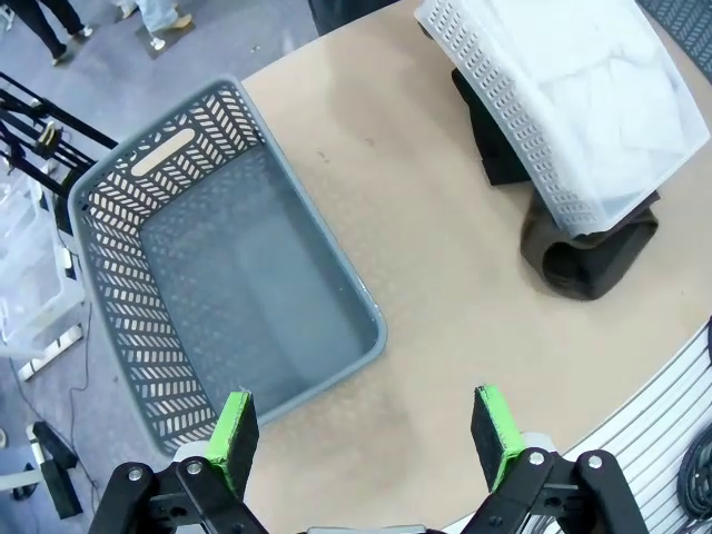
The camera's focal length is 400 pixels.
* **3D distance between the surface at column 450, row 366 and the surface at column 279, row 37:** 1727 mm.
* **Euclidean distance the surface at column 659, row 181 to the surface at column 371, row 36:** 402 mm.
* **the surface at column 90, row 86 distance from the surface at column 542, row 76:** 2390 mm.
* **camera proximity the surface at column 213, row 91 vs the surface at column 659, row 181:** The surface at column 659, row 181.
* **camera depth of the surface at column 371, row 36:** 486 mm.
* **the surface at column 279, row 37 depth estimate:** 1603 mm.
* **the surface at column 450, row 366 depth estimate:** 388 mm.
